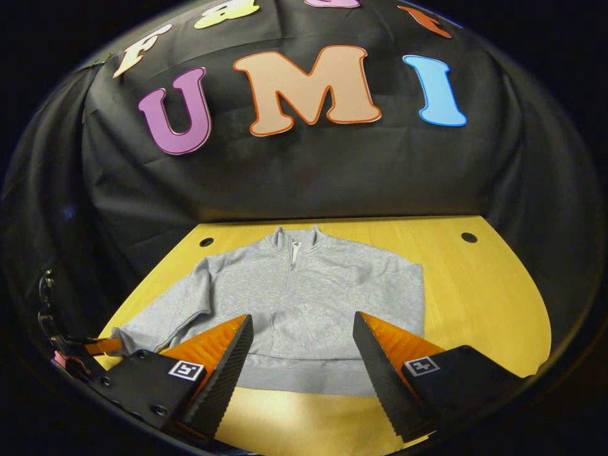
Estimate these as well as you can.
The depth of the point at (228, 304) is 16 inches.
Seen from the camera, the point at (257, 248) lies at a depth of 23 inches.
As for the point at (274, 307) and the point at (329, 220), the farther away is the point at (329, 220).
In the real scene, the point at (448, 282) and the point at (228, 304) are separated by 20 inches, point to point.
